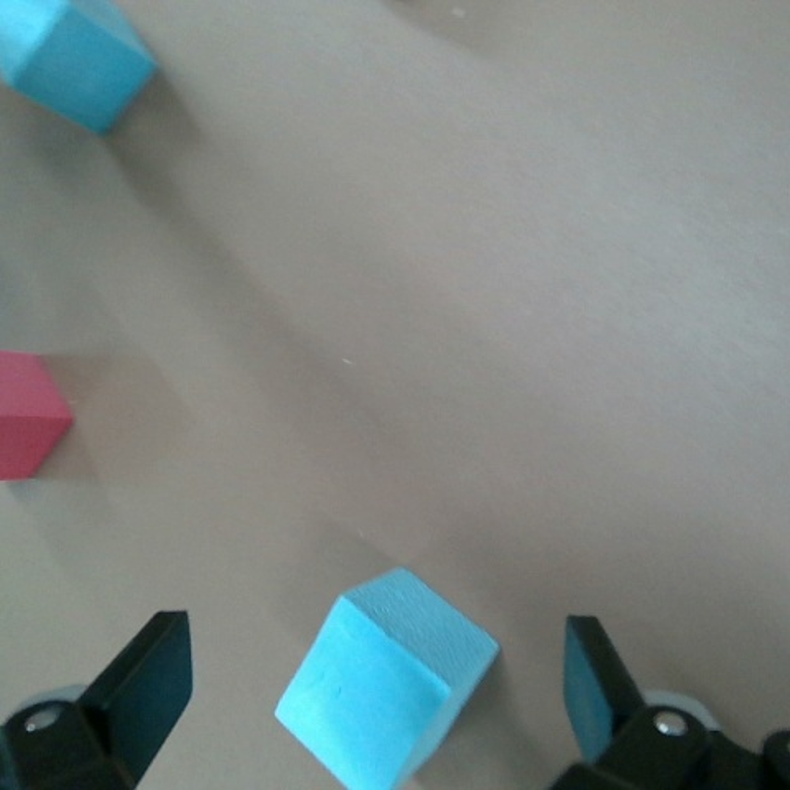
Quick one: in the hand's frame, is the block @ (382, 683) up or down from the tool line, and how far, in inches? 2.4 inches down
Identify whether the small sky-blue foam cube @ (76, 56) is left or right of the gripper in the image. left
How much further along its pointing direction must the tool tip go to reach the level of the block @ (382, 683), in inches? about 3.0 inches
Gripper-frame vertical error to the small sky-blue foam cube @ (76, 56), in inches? 9.3 inches up
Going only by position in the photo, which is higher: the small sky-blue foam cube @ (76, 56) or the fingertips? the small sky-blue foam cube @ (76, 56)
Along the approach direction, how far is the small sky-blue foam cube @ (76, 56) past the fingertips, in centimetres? about 23.9 centimetres
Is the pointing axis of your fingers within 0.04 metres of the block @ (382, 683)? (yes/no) no
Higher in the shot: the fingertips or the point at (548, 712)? the fingertips
